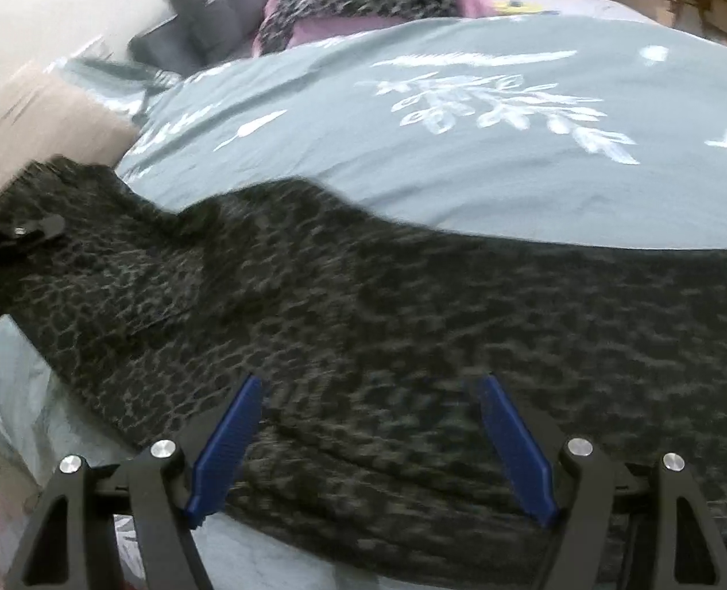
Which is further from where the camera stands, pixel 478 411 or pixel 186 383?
pixel 186 383

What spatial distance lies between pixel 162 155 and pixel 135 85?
0.53m

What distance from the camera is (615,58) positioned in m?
0.33

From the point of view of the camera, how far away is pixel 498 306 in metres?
0.14

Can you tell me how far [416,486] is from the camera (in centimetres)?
11.6

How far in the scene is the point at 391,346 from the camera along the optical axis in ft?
0.51

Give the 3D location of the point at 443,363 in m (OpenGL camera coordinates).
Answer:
(0.033, -0.028, -0.142)

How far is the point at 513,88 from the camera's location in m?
0.34

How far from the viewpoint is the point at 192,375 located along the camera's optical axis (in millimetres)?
187

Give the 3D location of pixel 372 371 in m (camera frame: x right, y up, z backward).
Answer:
(0.004, -0.033, -0.152)

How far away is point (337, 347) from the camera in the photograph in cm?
16.4

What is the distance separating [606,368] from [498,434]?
0.06 m

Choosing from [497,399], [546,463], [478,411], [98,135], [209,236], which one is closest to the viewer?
[546,463]

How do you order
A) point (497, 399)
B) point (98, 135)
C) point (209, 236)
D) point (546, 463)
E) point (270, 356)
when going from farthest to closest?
point (98, 135), point (209, 236), point (270, 356), point (497, 399), point (546, 463)

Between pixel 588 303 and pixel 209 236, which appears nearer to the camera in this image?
pixel 588 303

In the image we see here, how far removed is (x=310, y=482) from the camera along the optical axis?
0.13 m

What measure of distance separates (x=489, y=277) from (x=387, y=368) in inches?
2.39

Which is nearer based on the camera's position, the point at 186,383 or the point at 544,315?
the point at 544,315

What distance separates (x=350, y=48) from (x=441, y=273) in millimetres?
527

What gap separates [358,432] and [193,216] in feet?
0.70

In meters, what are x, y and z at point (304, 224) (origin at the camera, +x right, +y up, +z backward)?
(-0.038, 0.045, -0.223)

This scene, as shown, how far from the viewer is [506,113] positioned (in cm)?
30.3

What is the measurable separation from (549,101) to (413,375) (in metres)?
0.34
